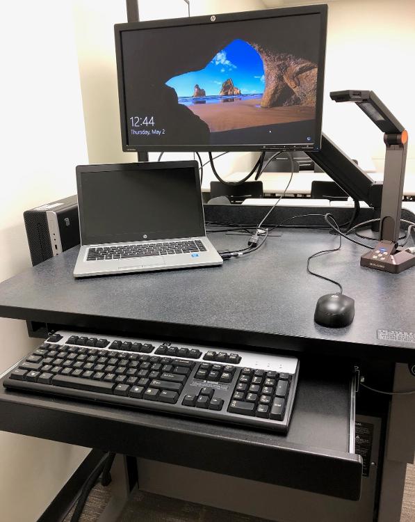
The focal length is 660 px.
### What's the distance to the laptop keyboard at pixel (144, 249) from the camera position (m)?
1.57m.

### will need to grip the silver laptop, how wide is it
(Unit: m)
0.31m.

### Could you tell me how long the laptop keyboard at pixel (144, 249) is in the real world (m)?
0.28m.

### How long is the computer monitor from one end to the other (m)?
0.48m.

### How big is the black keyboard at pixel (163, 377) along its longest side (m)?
0.51m.

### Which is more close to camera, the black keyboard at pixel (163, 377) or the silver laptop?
The black keyboard.

